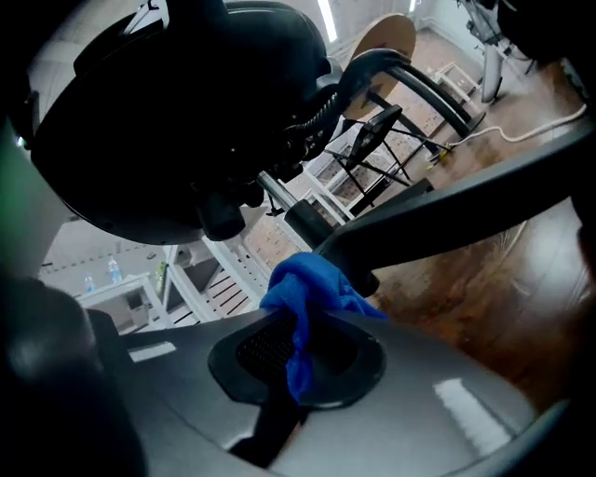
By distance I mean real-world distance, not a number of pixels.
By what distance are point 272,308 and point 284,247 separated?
2.936m

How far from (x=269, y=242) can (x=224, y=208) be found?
2.972 m

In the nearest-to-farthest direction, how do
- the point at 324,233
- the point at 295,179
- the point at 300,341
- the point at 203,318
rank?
the point at 300,341
the point at 324,233
the point at 203,318
the point at 295,179

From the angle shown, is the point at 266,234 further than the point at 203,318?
Yes

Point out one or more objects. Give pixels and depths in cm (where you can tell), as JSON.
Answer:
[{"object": "blue cloth", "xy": [312, 285], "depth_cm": 9.8}, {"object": "black chair leg", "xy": [448, 219]}]

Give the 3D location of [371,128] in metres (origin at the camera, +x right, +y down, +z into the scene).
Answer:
(0.341, -0.505, 0.534)

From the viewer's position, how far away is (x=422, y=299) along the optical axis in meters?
0.162

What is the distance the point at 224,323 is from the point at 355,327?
6.8 cm

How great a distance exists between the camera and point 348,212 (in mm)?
1867

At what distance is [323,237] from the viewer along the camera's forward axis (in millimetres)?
204

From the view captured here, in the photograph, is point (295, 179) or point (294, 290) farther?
point (295, 179)

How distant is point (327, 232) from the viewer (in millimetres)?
205

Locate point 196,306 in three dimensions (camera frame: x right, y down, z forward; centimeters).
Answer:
(-68.8, 48.6, 74.8)

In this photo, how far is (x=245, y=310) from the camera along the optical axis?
2191 millimetres

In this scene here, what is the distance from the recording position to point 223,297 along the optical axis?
85.95 inches

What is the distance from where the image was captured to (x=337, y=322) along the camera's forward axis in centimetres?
7.5

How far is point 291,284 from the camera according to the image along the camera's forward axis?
97 millimetres

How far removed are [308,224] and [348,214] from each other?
1.811 m
